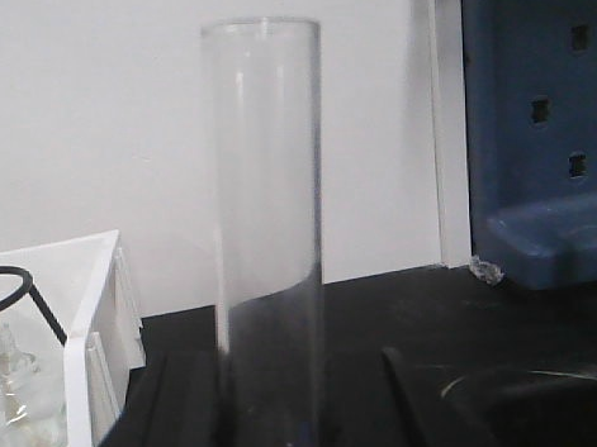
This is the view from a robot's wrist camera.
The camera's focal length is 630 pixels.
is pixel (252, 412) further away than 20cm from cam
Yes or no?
No
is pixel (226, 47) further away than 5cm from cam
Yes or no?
Yes
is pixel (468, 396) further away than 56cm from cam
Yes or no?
No
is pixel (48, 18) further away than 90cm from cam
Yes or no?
No
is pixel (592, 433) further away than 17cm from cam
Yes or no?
Yes
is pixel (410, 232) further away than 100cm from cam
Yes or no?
No
